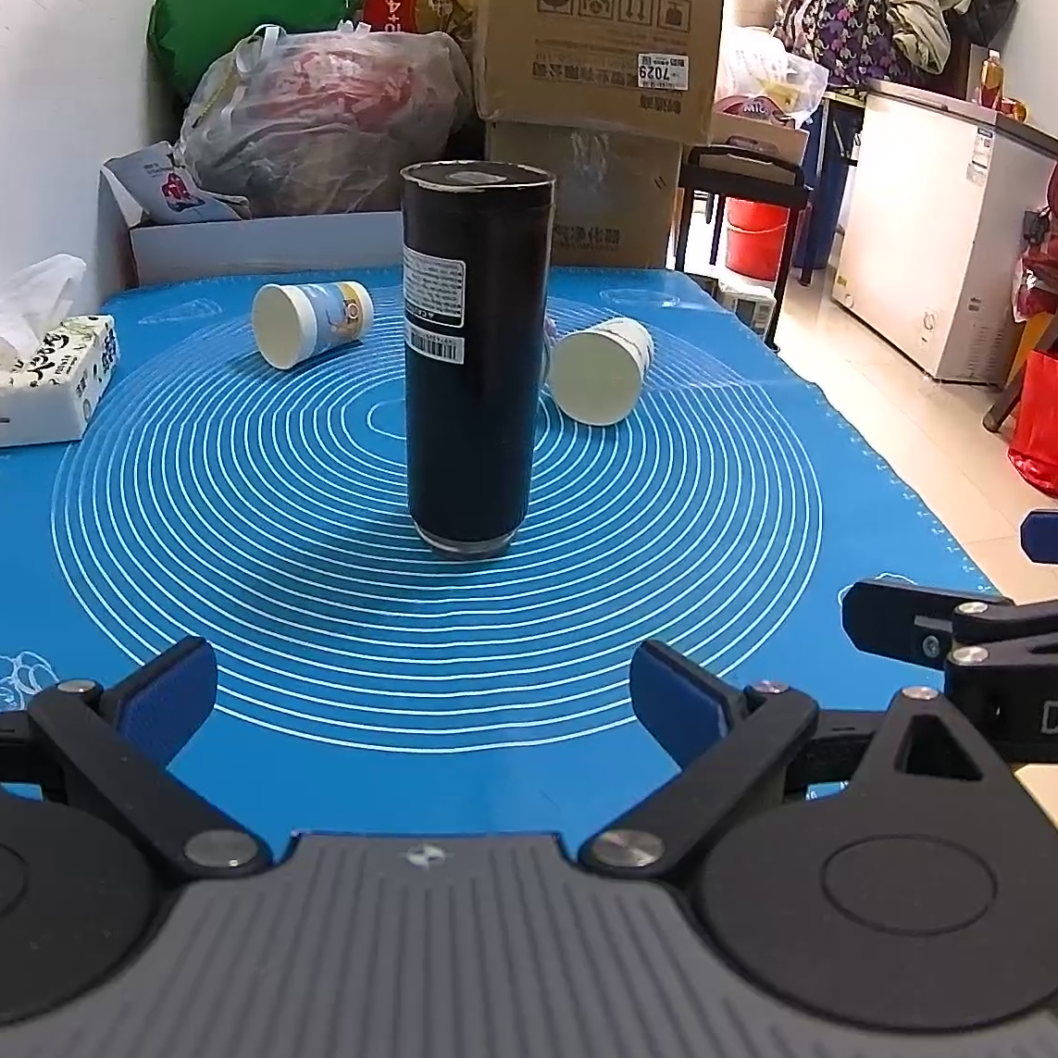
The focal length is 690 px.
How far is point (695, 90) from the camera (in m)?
0.63
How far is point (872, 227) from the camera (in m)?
1.85
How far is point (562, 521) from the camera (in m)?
0.40
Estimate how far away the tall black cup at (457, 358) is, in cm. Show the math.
True size: about 6.3 cm
Edge pixels: (404, 356), (542, 362)
Apparent size = sqrt((542 - 404)^2 + (362 - 356)^2) = 138 px
Distance from the camera = focal length * true size / apparent size = 690 * 6.3 / 138 = 31.5 cm
